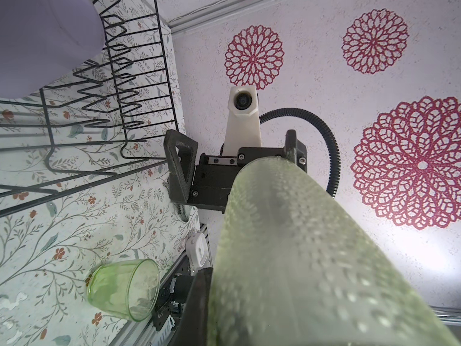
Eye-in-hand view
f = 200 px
What distance is the green cup from the camera at?
(A) 29.9 centimeters
(B) 53.8 centimeters
(C) 16.7 centimeters
Answer: (A)
The dish rack and the lilac tumbler: which one is nearer to the camera?
(A) the lilac tumbler
(B) the dish rack
Answer: (A)
I'd like the real length of the green cup, please.
(A) 11.1 centimeters
(B) 6.8 centimeters
(C) 17.9 centimeters
Answer: (A)
